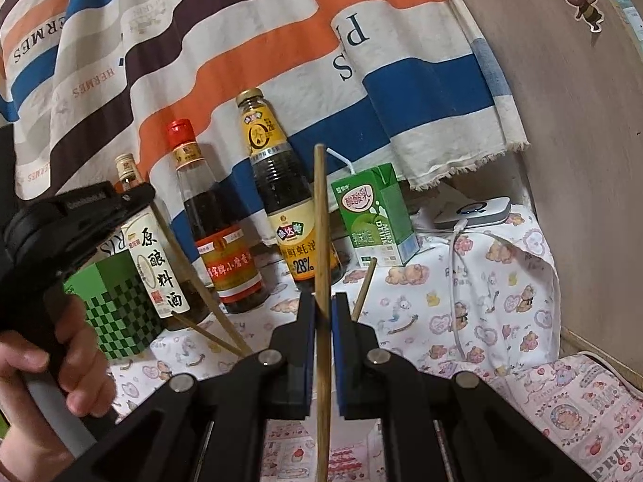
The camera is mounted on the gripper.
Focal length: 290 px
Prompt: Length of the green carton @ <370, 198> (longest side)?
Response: ~10.7 cm

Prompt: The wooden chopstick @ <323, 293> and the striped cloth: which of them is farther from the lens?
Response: the striped cloth

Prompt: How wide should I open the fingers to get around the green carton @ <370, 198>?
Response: ~7.2 cm

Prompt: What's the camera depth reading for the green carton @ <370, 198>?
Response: ~29.9 cm

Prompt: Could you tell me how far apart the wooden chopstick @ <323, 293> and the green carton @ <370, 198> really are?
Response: ~20.0 cm

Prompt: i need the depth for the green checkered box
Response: ~29.3 cm

